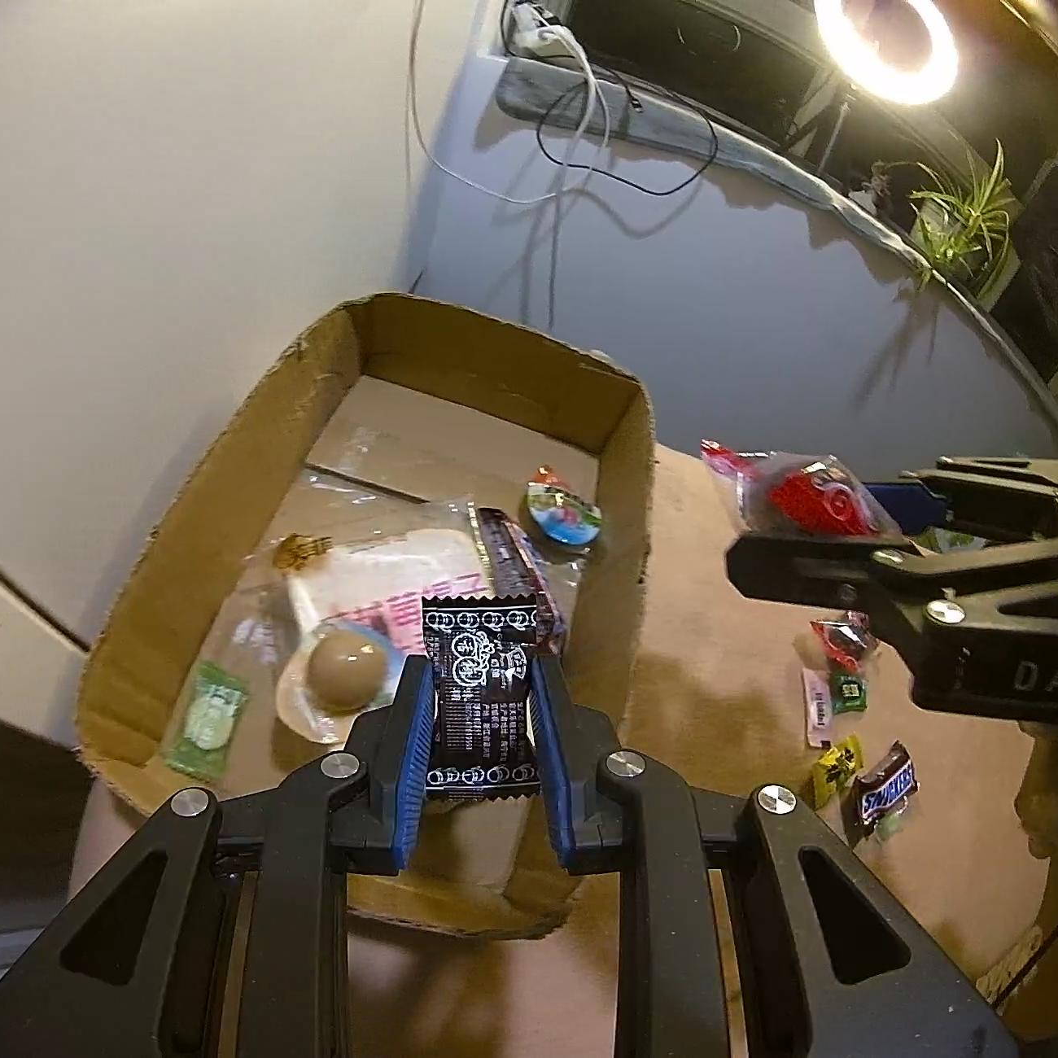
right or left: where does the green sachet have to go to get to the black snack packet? Right.
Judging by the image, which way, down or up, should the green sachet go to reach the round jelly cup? Up.
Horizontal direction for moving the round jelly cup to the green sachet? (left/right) Left.
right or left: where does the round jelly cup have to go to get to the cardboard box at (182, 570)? Left.
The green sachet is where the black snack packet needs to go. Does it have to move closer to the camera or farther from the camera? Farther.
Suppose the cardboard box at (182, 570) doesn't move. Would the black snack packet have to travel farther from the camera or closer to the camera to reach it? Farther.
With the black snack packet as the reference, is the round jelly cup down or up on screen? Up.
